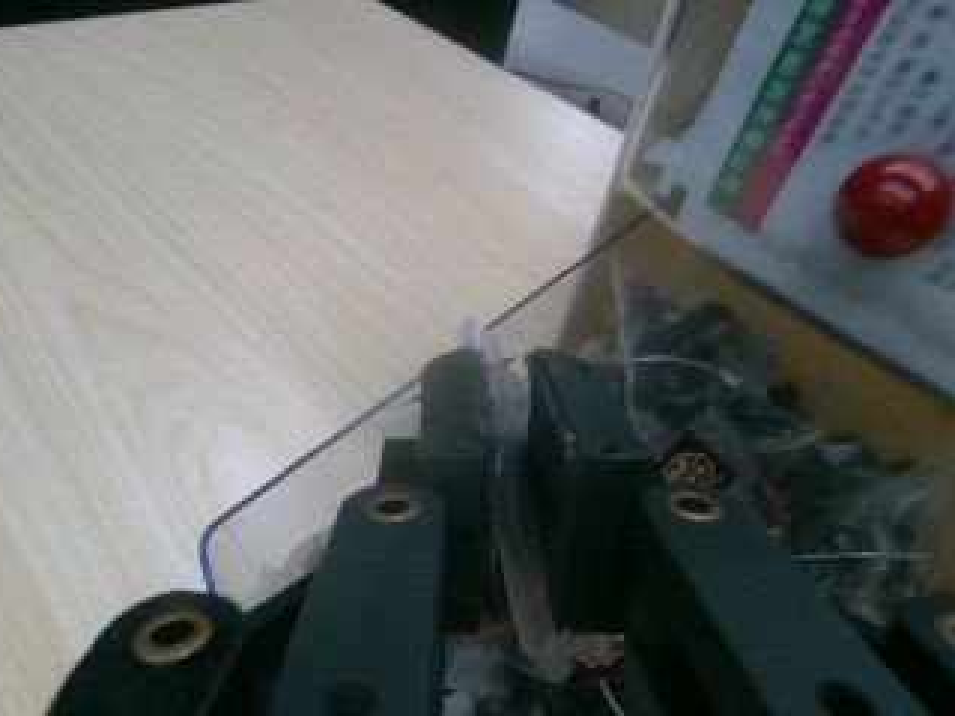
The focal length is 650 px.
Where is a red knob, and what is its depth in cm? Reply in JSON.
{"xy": [896, 201], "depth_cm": 10.4}
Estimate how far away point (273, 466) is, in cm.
21.7
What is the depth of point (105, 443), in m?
0.21
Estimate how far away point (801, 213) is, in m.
0.13
